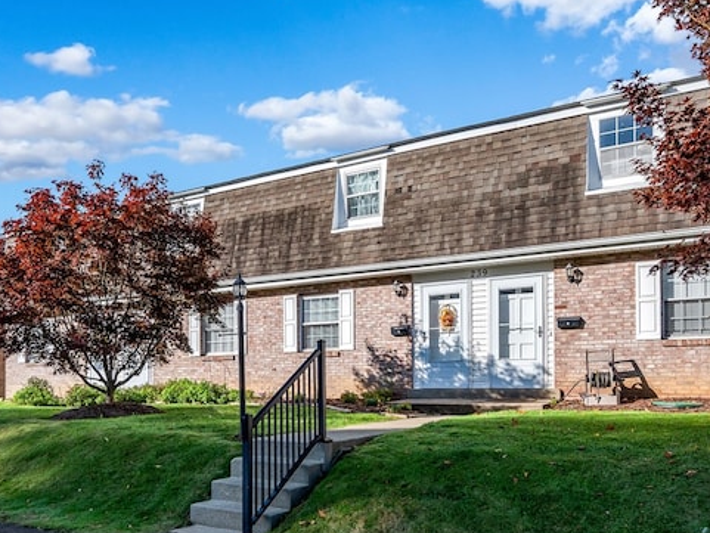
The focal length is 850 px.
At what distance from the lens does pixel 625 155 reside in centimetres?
1537

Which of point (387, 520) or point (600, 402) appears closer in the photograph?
point (387, 520)

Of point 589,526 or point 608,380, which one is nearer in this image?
point 589,526

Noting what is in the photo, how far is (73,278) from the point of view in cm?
1471

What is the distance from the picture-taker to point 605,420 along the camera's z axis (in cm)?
1126

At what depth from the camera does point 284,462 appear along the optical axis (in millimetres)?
8915

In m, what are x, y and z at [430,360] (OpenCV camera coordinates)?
(1.53, 1.92, 17.38)

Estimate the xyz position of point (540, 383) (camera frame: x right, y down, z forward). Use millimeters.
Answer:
(3423, 2151, 15848)

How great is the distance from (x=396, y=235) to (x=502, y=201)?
2517mm

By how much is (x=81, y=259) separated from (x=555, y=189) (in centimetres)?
858

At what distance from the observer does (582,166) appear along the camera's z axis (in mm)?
15521

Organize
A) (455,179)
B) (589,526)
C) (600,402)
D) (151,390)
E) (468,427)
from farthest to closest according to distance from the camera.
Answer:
(151,390), (455,179), (600,402), (468,427), (589,526)

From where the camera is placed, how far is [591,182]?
608 inches

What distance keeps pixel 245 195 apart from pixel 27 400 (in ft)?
27.2

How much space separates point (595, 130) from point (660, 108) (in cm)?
717

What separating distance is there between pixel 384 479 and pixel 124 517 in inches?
115

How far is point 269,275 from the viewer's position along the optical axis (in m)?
19.8

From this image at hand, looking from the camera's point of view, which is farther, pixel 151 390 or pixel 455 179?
pixel 151 390

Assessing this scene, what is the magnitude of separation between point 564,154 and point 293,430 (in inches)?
360

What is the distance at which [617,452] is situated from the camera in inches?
328

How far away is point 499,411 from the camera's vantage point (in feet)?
48.4

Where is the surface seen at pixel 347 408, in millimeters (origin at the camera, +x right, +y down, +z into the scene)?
(-141, 2680, 16103)

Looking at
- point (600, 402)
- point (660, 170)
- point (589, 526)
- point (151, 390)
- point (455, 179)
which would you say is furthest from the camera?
point (151, 390)
